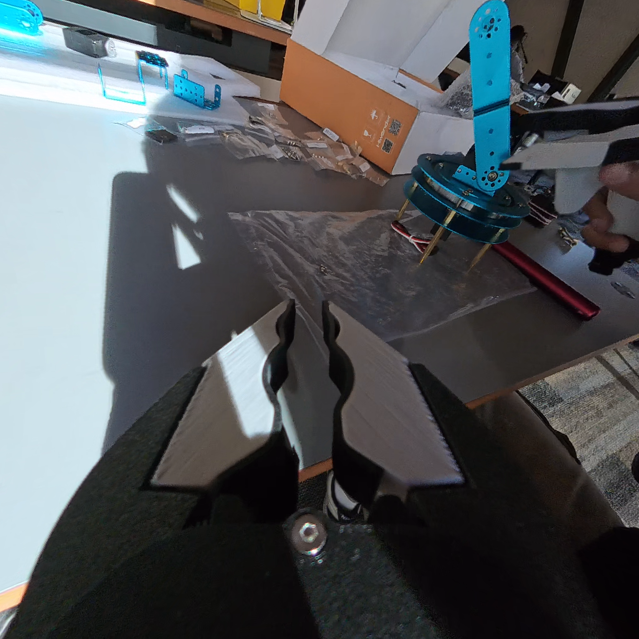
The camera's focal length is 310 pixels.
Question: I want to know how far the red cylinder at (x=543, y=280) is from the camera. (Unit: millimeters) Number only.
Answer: 369

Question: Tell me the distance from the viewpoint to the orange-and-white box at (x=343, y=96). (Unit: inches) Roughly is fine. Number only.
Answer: 20

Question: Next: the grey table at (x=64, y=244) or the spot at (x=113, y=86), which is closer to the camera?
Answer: grey table at (x=64, y=244)

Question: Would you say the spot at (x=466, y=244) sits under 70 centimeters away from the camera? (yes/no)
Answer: yes

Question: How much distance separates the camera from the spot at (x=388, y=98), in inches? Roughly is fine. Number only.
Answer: 18

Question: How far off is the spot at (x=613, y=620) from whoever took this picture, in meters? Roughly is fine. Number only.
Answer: 0.26

